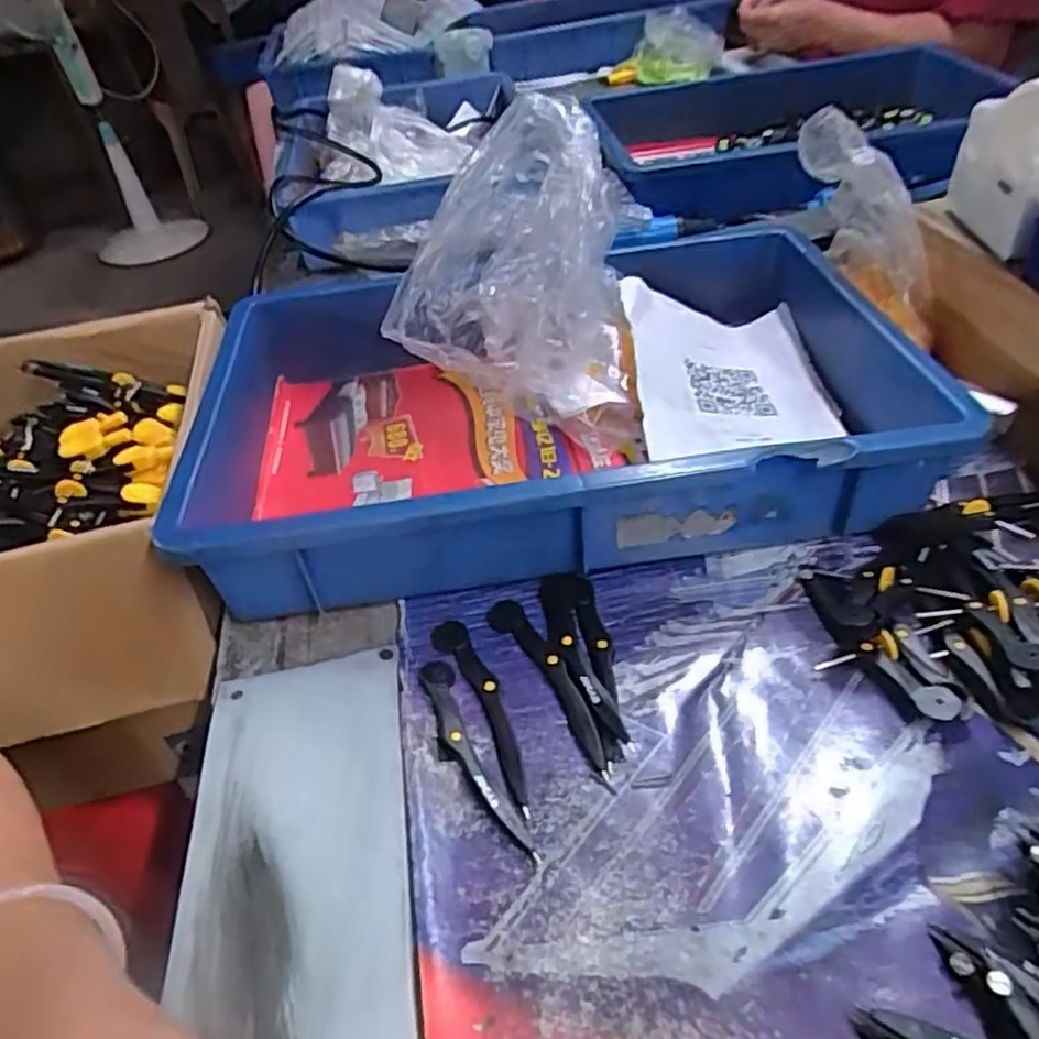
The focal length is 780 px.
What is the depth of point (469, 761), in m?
0.361
